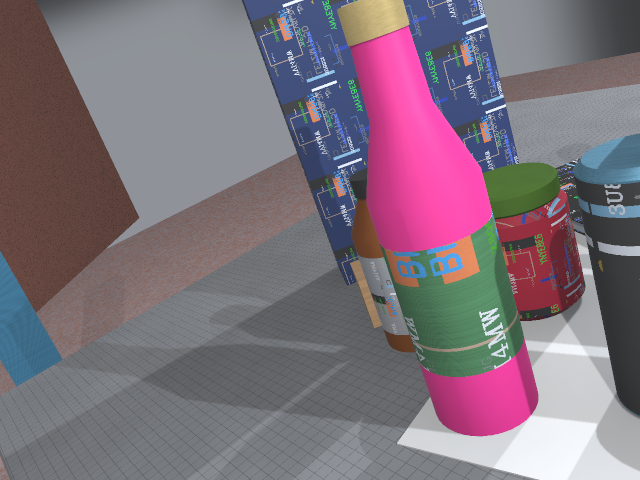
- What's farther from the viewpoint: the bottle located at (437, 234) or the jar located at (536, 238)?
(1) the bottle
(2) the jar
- (2) the jar
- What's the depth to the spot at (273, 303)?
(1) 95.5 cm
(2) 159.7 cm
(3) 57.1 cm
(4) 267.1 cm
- (3) 57.1 cm
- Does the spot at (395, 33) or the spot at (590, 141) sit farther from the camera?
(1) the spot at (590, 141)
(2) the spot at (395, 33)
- (1) the spot at (590, 141)
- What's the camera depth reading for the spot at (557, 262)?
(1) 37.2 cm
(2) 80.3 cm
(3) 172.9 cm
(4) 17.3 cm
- (1) 37.2 cm
